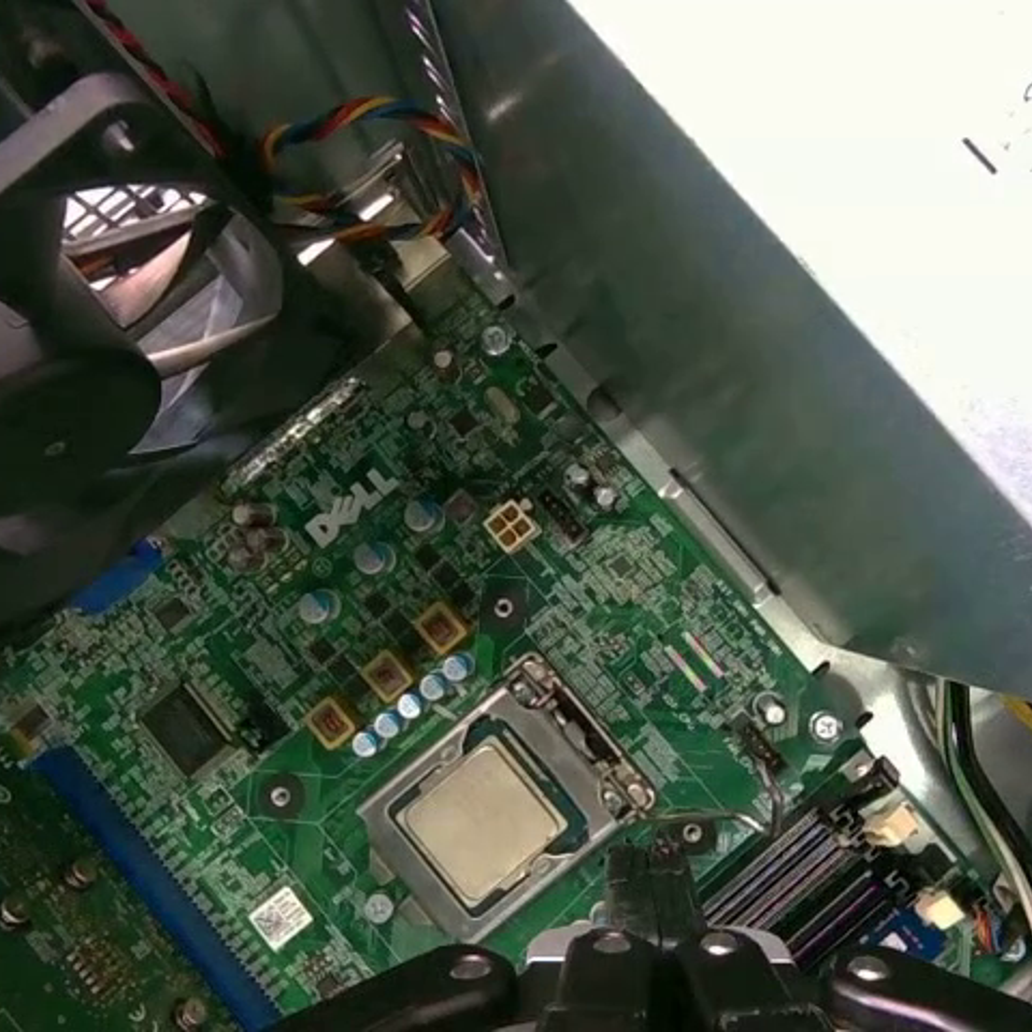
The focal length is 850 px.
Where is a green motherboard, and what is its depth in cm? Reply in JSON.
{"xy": [441, 536], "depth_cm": 22.4}
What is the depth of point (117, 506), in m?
0.169
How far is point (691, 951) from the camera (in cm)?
10.8
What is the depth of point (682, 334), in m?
0.135
